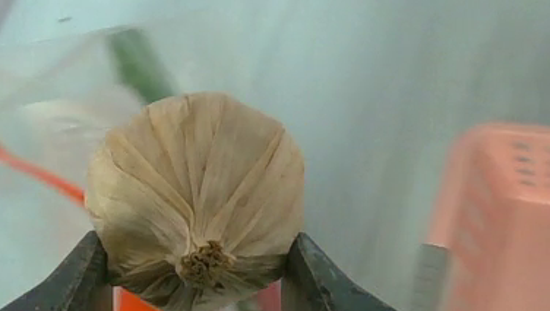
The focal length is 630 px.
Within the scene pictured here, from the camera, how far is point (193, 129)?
0.416 feet

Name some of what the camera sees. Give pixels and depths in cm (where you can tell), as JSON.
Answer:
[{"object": "beige garlic bulb", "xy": [201, 194], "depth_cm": 12.0}, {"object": "bag", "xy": [18, 114]}]

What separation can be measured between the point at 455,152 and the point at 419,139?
9.9 cm

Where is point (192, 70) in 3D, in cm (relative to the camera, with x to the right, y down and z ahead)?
(-6.9, -6.9, 51.2)

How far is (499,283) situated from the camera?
1.185ft

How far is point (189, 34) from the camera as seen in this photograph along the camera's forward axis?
52.9 centimetres

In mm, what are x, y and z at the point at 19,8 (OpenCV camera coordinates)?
(-270, -156, 641)

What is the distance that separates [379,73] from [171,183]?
0.340 m

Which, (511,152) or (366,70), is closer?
(511,152)

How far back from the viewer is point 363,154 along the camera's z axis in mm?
425

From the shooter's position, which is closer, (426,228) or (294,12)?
(426,228)

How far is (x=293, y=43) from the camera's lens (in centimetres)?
48.2

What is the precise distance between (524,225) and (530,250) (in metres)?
0.014

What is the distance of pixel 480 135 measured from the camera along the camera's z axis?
31.3cm

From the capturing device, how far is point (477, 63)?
419 mm

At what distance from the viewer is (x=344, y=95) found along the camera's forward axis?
0.447 metres

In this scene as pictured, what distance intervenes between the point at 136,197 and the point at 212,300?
0.083 ft

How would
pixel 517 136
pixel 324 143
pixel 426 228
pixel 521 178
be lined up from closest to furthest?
pixel 517 136, pixel 521 178, pixel 426 228, pixel 324 143
